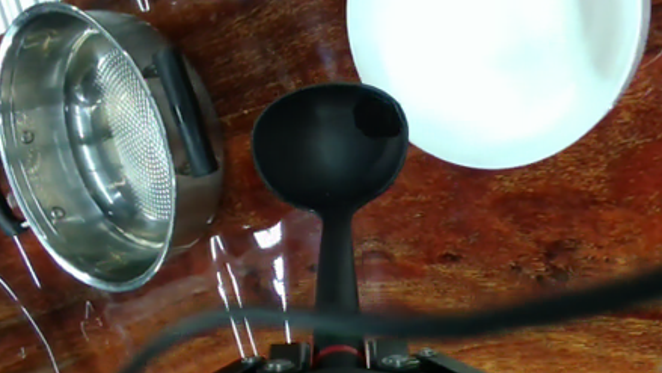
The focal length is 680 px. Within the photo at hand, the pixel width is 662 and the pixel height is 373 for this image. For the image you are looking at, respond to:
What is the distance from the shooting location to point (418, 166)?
1.805 feet

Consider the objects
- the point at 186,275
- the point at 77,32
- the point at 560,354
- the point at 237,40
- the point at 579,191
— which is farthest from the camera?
the point at 186,275

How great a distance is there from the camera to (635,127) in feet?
1.454

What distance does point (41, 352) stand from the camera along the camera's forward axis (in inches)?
39.75

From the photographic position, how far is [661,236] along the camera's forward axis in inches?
17.76

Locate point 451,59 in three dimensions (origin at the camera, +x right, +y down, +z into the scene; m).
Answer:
(0.085, -0.089, 0.478)

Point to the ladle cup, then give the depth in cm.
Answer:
(326, 145), 31.6 cm

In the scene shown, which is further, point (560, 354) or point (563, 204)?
point (560, 354)

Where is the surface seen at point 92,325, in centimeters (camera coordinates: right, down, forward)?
(-31.3, 18.2, 90.7)

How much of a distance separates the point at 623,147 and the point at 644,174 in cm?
2.2

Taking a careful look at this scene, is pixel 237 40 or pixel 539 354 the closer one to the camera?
pixel 539 354

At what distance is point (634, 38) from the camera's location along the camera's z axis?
355 mm

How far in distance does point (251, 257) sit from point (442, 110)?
1.026 feet

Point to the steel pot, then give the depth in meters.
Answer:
(89,138), 0.775 meters

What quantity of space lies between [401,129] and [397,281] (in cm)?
30.0

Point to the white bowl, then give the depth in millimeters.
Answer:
(502, 20), 464 millimeters

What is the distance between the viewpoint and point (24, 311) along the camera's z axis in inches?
39.70

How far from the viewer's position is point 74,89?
0.762m

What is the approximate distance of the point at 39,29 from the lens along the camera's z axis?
0.686 m

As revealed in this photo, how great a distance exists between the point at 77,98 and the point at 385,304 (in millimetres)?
419
